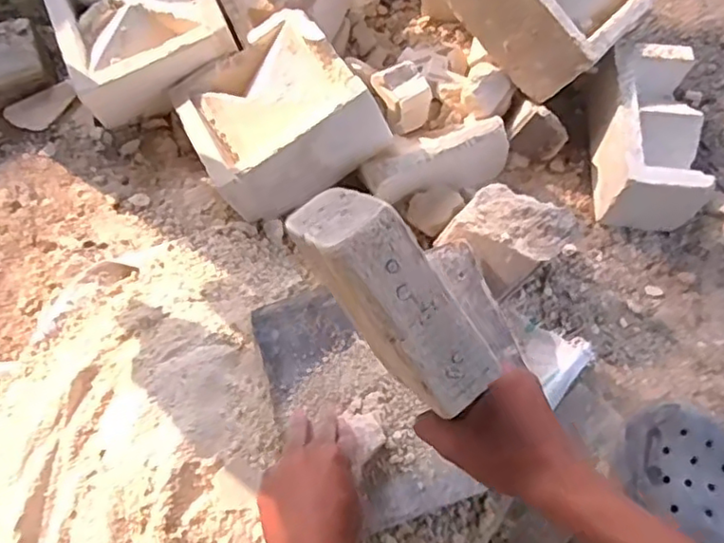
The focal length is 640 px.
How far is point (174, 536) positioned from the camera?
55.8 cm

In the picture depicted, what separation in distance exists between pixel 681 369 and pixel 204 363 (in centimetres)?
50.7

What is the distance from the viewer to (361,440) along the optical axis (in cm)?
57.3

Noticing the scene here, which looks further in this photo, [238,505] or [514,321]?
[514,321]

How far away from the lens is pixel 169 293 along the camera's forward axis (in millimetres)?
681

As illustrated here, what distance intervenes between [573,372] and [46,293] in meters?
0.58

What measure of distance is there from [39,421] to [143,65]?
1.365ft

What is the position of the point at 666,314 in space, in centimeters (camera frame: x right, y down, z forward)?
(34.3, 4.9, 72.0)

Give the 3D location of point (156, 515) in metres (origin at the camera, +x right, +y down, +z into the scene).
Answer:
(-0.181, 0.215, 0.562)

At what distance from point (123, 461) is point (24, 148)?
462 mm

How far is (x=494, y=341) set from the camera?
631 millimetres

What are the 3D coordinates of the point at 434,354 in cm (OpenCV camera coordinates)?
(4.3, 5.0, 38.2)

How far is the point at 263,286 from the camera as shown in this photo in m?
0.70

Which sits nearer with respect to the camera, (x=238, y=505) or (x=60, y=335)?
(x=238, y=505)

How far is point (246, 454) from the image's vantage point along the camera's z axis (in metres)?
0.60

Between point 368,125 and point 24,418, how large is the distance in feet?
1.53

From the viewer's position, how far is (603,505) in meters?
0.38

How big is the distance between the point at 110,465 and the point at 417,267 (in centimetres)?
38.8

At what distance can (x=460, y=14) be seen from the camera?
2.528ft

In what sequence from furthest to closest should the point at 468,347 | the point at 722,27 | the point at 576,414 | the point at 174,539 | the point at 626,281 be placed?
the point at 722,27
the point at 626,281
the point at 576,414
the point at 174,539
the point at 468,347

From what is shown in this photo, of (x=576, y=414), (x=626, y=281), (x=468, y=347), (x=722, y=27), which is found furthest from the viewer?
(x=722, y=27)

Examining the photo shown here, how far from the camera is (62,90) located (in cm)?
82.4

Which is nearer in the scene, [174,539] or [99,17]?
[174,539]
